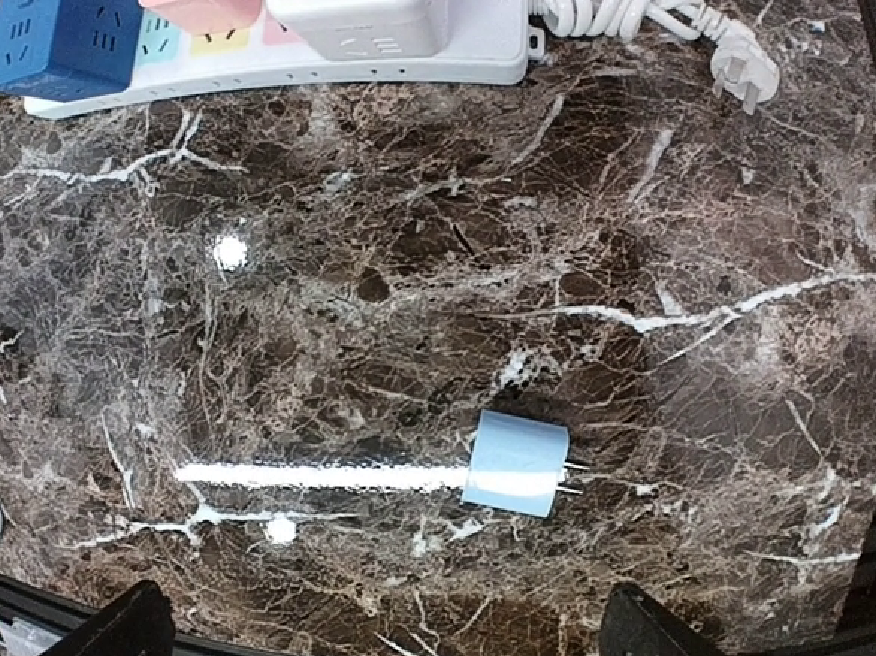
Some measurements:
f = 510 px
Input: Assuming the camera doesn't move, which way should the pink plug at (193, 21) be pushed sideways so it sits in the horizontal centre of the image? Return JSON.
Output: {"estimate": "right"}
Input: which way does the pink plug at (193, 21) need to move to get to the small pale blue cube-shaped plug at (517, 456)? left or right? Return JSON.
Output: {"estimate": "right"}
Input: Which way does the small pale blue cube-shaped plug at (517, 456) have to go in the picture to reach the pink plug at (193, 21)? Up or down? Return JSON.
Output: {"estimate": "up"}
